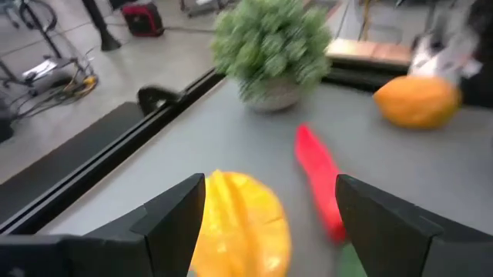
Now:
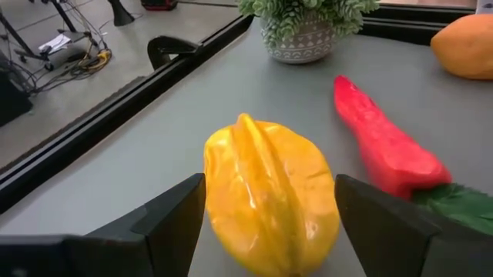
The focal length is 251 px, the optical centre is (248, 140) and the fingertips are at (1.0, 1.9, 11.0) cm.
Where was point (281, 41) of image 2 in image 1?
[252, 96]
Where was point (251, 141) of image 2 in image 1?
[221, 197]
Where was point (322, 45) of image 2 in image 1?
[288, 97]
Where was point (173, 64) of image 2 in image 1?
[160, 112]
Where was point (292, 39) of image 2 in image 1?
[262, 93]
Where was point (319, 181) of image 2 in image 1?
[274, 226]
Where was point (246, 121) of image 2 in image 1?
[218, 178]
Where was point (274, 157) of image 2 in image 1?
[239, 210]
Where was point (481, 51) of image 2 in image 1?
[410, 108]
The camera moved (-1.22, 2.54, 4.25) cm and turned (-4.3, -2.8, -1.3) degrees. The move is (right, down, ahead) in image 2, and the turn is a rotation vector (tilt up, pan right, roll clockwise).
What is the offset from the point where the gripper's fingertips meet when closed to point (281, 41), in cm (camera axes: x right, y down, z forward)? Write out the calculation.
Match in image 1: (252, 96)
Lens distortion: small
Without the rotation = (252, 96) rotated by (4.3, 2.8, 1.3) degrees = (266, 76)
Parallax in y = 76 − 41 = 35 px
Pixels from centre = 76 − 140 = -64 px
Depth = (focal length × move down − pixels from centre × move ahead) ÷ parallax = (251 × 2.54 − (-64) × 4.25) ÷ 35 = (637.54 − (-272)) ÷ 35 = 909.54 ÷ 35 = 26.0 cm
Right of the camera = (x − centre x) × depth ÷ focal length = (281 − 248) × 26.0 ÷ 251 = 3.4 cm
Down from the camera = (y − centre y) × depth ÷ focal length = (41 − 140) × 26.0 ÷ 251 = -10.3 cm
From the fingertips = (right, down, depth) − fingertips = (3.4, -10.3, 26.0) − (1.0, 1.9, 11.0) = (2.4, -12.2, 15.0) cm
Is that point where the fingertips would close? no
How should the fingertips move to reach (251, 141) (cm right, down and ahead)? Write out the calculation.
Match in image 1: (221, 197)
Lens distortion: small
Without the rotation = (221, 197) rotated by (4.3, 2.8, 1.3) degrees = (233, 177)
Parallax in y = 177 − 141 = 36 px
Pixels from centre = 177 − 140 = 37 px
Depth = (focal length × move down − pixels from centre × move ahead) ÷ parallax = (251 × 2.54 − 37 × 4.25) ÷ 36 = (637.54 − 157.25) ÷ 36 = 480.29 ÷ 36 = 13.3 cm
Right of the camera = (x − centre x) × depth ÷ focal length = (251 − 248) × 13.3 ÷ 251 = 0.2 cm
Down from the camera = (y − centre y) × depth ÷ focal length = (141 − 140) × 13.3 ÷ 251 = 0.1 cm
From the fingertips = (right, down, depth) − fingertips = (0.2, 0.1, 13.3) − (1.0, 1.9, 11.0) = (-0.8, -1.8, 2.3) cm
Is that point where the fingertips would close? no
